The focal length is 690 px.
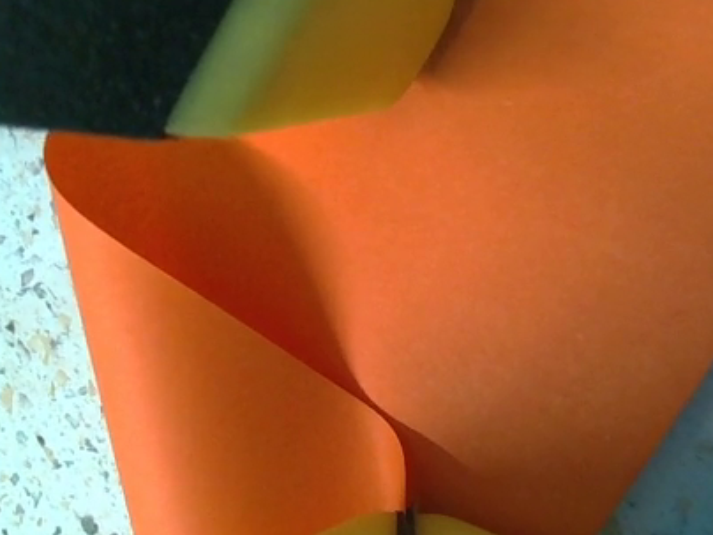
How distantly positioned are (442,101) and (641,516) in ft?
0.189

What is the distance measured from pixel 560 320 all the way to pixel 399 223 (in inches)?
0.97

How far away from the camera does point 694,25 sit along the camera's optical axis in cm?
7.7

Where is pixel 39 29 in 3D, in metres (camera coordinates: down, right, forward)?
(-0.015, -0.020, 0.046)

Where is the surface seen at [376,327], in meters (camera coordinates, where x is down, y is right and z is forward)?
(0.008, 0.003, 0.095)

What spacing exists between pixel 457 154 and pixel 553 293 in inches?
0.85

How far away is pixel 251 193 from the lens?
103mm

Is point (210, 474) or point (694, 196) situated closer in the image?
point (694, 196)

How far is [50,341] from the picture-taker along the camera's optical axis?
0.397 ft

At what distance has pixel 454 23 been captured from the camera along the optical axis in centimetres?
8.9

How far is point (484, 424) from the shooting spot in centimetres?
8.9

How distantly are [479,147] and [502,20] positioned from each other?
0.016 metres

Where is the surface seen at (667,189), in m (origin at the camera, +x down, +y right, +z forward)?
(-0.009, 0.036, 0.079)

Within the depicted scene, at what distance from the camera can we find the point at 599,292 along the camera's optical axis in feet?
0.269

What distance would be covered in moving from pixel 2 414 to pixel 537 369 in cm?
9.7

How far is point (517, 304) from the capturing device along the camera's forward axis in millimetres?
86

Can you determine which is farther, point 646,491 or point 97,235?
point 97,235

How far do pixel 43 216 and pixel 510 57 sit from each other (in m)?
0.082

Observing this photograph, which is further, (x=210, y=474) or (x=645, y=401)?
(x=210, y=474)

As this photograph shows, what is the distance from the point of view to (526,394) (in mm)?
86

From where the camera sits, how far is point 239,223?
0.104 metres
